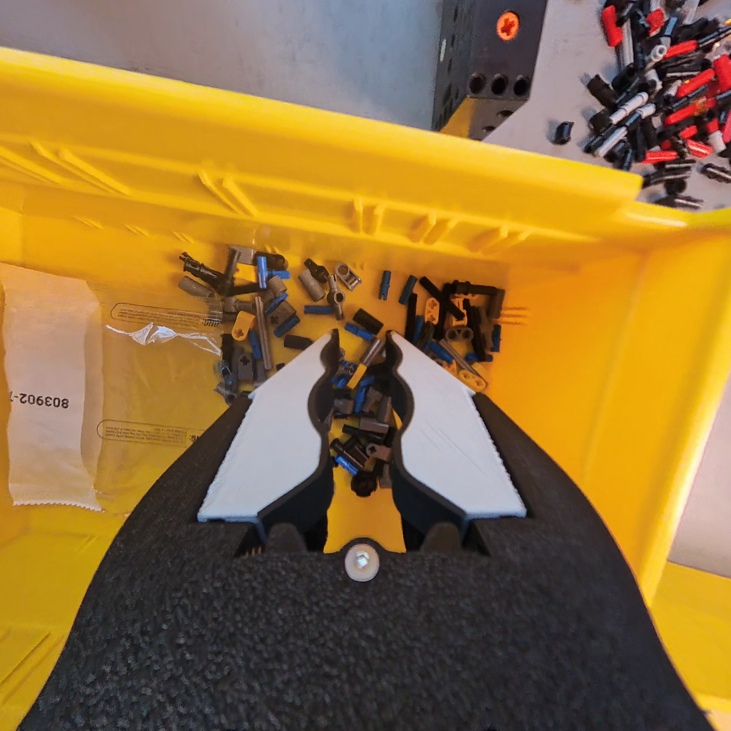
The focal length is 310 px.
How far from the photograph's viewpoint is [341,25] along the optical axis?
0.152 meters

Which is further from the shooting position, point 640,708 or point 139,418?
point 139,418

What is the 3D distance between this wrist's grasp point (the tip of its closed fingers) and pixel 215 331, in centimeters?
8.3

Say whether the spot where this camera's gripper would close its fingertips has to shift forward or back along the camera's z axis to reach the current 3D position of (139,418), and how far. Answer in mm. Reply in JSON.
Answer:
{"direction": "forward", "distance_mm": 20}

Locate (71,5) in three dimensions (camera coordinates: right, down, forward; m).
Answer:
(-0.141, -0.172, 0.147)

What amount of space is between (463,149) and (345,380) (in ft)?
0.408

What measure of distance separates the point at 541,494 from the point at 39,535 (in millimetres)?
271

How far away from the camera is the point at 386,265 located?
0.156 m

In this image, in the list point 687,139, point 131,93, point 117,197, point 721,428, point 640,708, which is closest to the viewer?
point 640,708

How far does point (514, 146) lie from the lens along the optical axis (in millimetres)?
163

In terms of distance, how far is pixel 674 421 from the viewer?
86 mm

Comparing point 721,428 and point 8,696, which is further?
point 721,428

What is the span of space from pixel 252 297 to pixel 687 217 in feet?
0.555

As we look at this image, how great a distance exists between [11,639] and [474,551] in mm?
211

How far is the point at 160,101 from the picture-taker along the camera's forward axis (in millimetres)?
66

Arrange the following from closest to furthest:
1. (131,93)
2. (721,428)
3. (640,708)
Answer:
(640,708)
(131,93)
(721,428)

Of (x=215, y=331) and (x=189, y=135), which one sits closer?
(x=189, y=135)

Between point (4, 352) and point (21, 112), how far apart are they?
0.459ft

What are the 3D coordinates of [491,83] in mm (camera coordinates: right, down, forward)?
(45, -100, 109)

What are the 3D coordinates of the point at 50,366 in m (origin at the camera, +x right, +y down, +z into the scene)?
(-0.159, 0.000, 0.154)

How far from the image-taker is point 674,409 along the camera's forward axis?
86 mm

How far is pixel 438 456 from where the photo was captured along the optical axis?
0.076m

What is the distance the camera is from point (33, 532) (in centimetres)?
18.4

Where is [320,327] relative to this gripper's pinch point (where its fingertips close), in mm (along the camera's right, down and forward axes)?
(-25, -7, 20)

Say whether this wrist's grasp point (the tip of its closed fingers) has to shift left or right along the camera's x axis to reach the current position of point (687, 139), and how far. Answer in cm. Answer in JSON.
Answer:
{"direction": "right", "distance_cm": 16.9}

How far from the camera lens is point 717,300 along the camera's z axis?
80 mm

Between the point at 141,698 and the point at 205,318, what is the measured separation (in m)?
0.152
